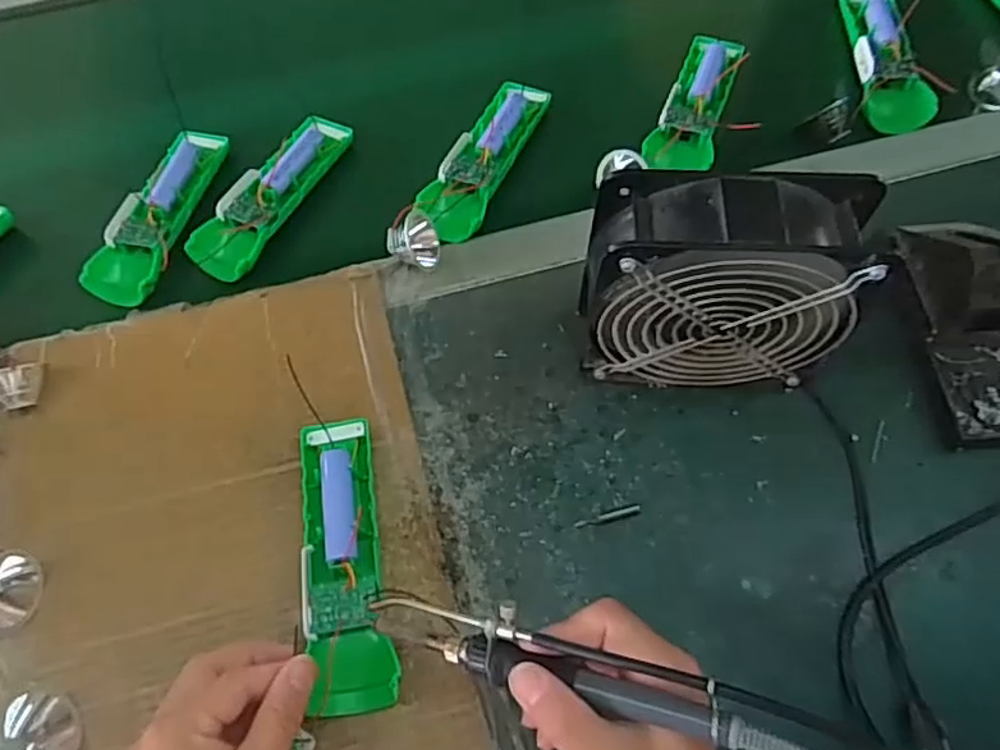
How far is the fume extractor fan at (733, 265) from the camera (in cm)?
45.0
